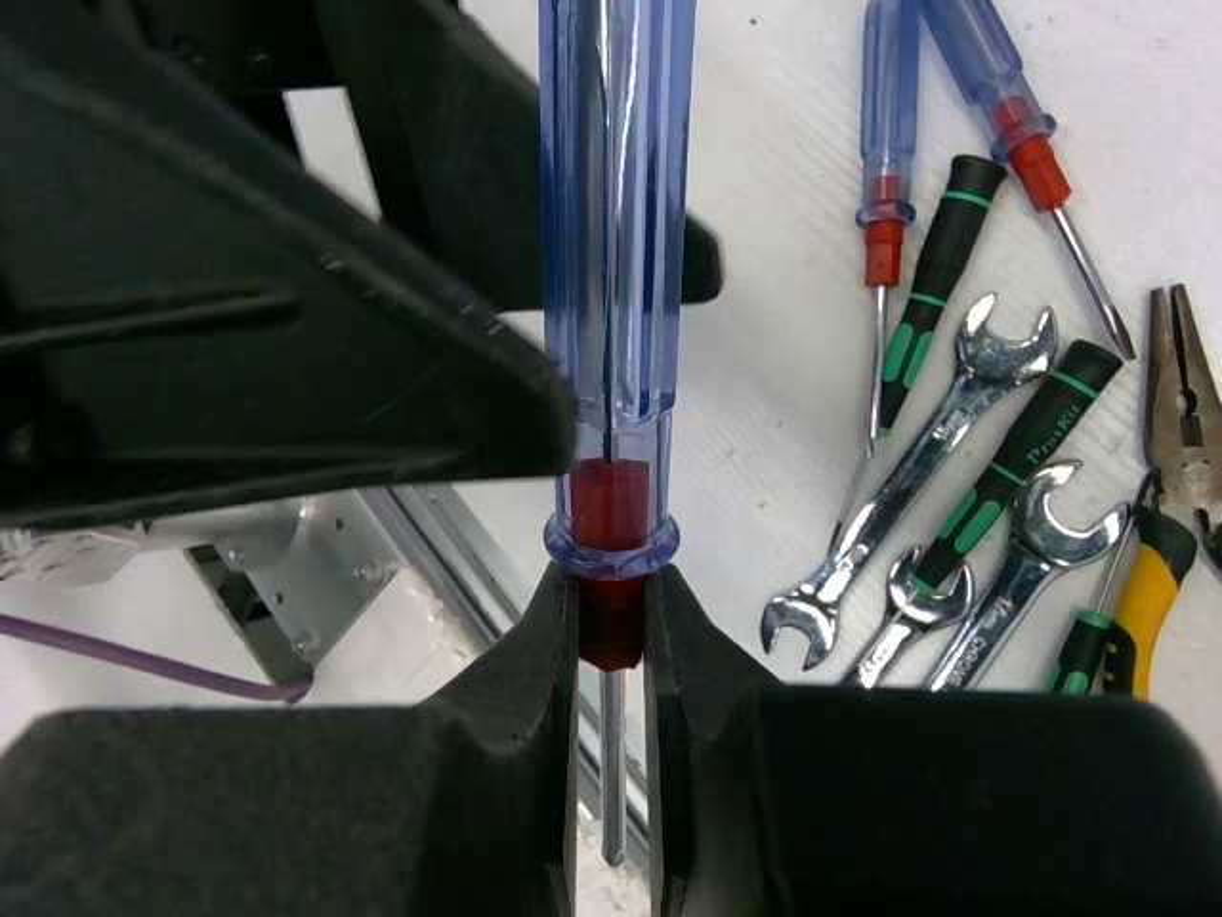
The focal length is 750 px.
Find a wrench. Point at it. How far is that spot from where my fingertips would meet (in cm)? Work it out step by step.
Where the fingertips would meet: at (610, 582), depth ≈ 14.9 cm
Wrench: at (995, 363), depth ≈ 25.9 cm
Forward = object depth - fingertip depth = 25.9 - 14.9 = 11.0 cm
Right of the fingertips ≈ 13.2 cm
Down from the fingertips ≈ -5.8 cm
Total distance = √(forward² + right² + down²) = √(11.0² + 13.2² + (-5.8)²) = 18.1 cm
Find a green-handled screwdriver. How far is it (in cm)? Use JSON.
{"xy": [974, 182], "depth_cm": 25.0}
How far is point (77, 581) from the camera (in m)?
0.307
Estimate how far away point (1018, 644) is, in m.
0.260
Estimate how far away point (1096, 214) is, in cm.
24.7
